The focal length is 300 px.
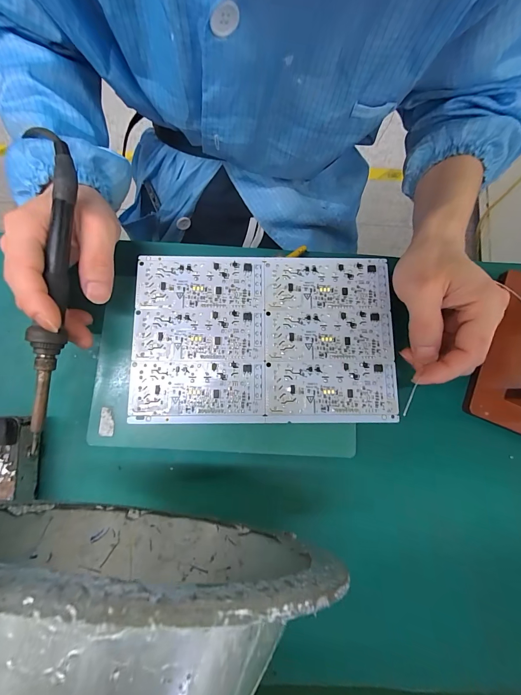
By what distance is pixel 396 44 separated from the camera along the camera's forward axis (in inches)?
8.30

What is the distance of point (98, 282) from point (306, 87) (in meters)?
0.23

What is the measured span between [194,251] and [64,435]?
7.73 inches

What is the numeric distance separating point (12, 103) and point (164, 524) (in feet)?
1.18

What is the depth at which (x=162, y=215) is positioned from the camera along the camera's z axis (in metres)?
0.42

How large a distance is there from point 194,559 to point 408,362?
0.676ft

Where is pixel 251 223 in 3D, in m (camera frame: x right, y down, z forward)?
(-0.012, -0.169, 0.410)

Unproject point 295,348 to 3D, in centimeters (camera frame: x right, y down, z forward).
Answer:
(2.8, 0.0, 24.5)

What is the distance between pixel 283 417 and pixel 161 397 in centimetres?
9.6

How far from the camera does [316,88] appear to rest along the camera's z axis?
249 mm

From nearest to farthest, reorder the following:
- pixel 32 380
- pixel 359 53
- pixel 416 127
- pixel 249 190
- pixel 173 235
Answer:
pixel 359 53, pixel 32 380, pixel 416 127, pixel 249 190, pixel 173 235

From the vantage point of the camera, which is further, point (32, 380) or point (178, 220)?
point (178, 220)

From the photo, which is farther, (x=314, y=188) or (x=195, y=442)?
(x=314, y=188)

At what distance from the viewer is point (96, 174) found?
0.25m

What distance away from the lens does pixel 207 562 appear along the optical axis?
19.1 cm

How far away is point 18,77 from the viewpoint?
0.25 metres

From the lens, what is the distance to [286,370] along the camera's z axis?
242 millimetres

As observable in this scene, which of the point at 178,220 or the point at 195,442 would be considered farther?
the point at 178,220

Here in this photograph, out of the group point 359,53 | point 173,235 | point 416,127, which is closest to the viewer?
point 359,53

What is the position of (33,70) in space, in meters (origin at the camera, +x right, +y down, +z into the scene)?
(-0.192, -0.235, 0.253)

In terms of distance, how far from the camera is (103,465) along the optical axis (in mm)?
251

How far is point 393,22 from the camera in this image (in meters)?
0.20
